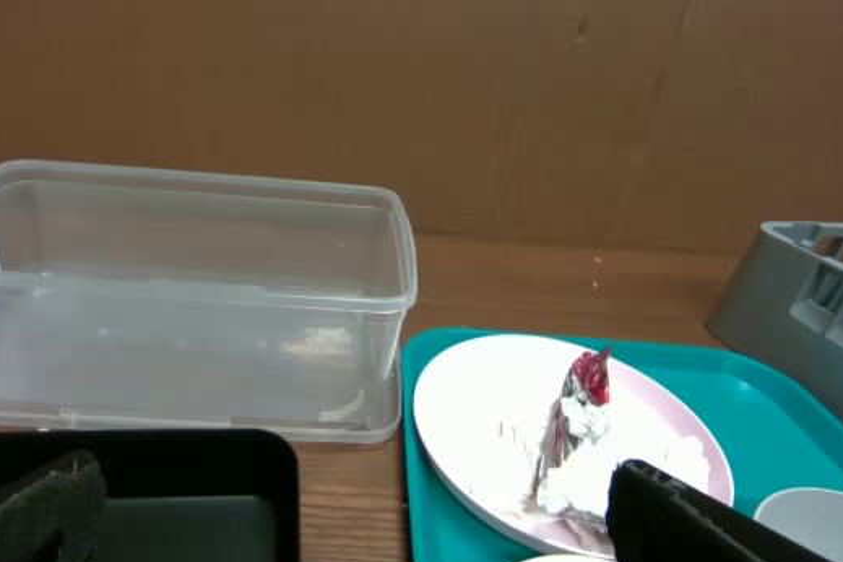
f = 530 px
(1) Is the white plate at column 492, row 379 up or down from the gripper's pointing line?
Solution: down
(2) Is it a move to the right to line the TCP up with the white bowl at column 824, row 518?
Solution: yes
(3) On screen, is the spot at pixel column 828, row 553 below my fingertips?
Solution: yes
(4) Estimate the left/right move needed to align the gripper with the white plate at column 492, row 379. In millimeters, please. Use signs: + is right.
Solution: +95
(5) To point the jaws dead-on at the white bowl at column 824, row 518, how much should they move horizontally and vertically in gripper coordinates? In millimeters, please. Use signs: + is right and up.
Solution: +229, -140
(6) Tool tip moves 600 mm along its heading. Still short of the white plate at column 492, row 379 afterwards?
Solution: no
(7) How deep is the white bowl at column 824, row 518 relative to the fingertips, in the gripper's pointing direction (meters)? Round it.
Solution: 0.11
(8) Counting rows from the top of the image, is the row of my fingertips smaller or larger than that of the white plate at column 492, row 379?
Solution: larger
